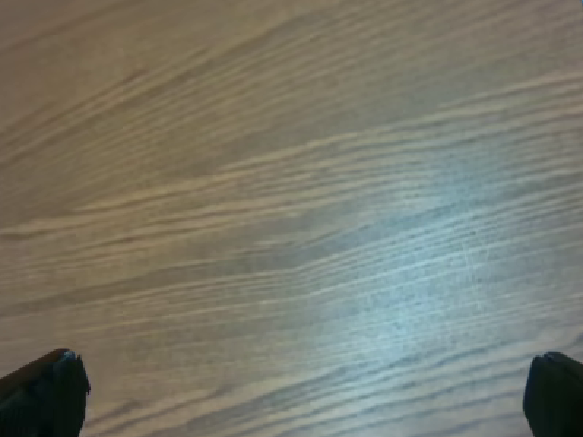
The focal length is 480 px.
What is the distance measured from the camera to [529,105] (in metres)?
0.312

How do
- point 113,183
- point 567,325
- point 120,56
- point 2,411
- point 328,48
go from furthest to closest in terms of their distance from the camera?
point 120,56 → point 113,183 → point 328,48 → point 567,325 → point 2,411

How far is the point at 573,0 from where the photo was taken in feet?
1.053

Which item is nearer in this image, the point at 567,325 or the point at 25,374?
the point at 25,374

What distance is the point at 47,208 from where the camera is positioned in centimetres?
42.8

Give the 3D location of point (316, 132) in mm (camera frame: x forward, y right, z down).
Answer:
(360, 19, -66)

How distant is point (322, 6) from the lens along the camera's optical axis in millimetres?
390

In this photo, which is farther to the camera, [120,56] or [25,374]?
[120,56]

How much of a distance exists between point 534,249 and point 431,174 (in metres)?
0.080

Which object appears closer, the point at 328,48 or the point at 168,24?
the point at 328,48

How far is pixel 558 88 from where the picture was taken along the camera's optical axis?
1.012 ft

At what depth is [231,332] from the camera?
1.114 ft

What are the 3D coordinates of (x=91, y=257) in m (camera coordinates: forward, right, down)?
(0.397, -0.165, 0.032)

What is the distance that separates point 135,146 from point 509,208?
304 millimetres

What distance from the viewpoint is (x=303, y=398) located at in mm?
311

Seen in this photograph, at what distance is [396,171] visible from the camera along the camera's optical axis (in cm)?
33.1

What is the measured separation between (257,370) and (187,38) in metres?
0.295

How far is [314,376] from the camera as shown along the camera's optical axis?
0.312 metres

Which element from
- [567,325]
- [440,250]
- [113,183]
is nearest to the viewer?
[567,325]

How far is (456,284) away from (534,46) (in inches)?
6.96

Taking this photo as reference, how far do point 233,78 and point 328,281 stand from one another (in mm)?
193

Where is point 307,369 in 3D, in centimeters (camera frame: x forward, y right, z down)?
(31.5, 1.1, 9.9)

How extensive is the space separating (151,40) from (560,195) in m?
0.371
